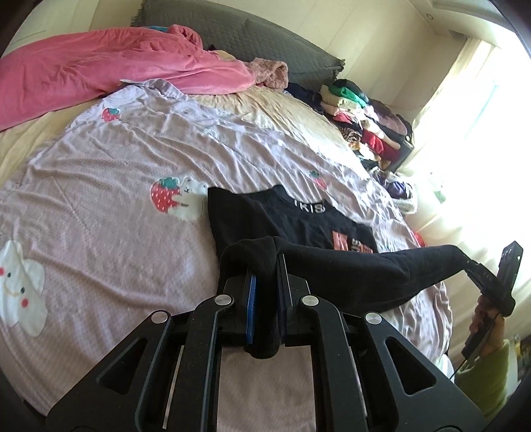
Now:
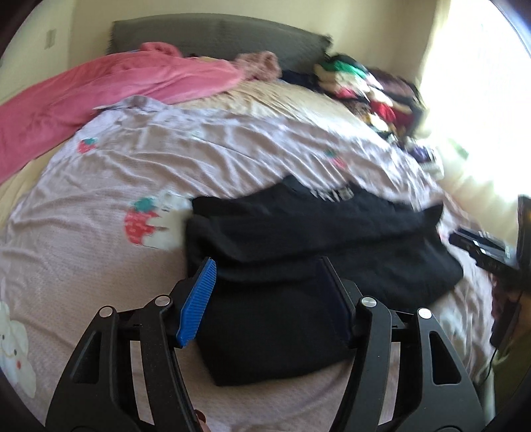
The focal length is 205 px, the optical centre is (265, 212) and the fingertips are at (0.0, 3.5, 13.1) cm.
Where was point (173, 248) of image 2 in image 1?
[192, 220]
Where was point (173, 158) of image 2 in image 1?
[192, 149]
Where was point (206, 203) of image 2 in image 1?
[221, 193]
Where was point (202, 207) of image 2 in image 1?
[219, 195]
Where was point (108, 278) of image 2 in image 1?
[136, 233]
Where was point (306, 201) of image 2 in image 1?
[289, 207]
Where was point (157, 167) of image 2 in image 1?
[179, 154]
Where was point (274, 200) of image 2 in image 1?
[266, 201]
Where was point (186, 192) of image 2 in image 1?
[203, 181]
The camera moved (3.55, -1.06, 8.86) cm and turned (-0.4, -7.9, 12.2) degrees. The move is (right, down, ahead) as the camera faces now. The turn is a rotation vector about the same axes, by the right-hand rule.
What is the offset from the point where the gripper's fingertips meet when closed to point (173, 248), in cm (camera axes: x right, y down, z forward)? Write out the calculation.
Same point in image 1: (192, 220)
Lens distortion: too large to triangulate
Estimated depth ≈ 19.7 cm
Right of the camera ≈ -9.7 cm
Down from the camera ≈ 3.8 cm
From the fingertips = (right, down, depth) − fingertips = (-9.7, 3.8, 19.7) − (0.0, 3.5, 13.1) = (-9.7, 0.3, 6.6) cm
If I closed now, would that point be between the fingertips? no
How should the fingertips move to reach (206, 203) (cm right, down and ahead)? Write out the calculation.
Same point in image 1: (221, 193)
Lens distortion: small
Without the rotation = (221, 193) rotated by (0.4, 7.9, -12.2) degrees = (247, 199)
Shift in x = 247 − 206 = 41 px
Pixels from centre = 247 − 265 = -18 px
Depth = (focal length × move right − pixels from centre × move ahead) / shift = (205 × 3.55 − (-18) × 8.86) / 41 = (727.75 − (-159.48)) / 41 = 887.23 / 41 = 21.6 cm
Right of the camera ≈ -6.4 cm
Down from the camera ≈ -0.9 cm
From the fingertips = (right, down, depth) − fingertips = (-6.4, -0.9, 21.6) − (0.0, 3.5, 13.1) = (-6.4, -4.4, 8.5) cm
If I closed now, would that point be between the fingertips? no
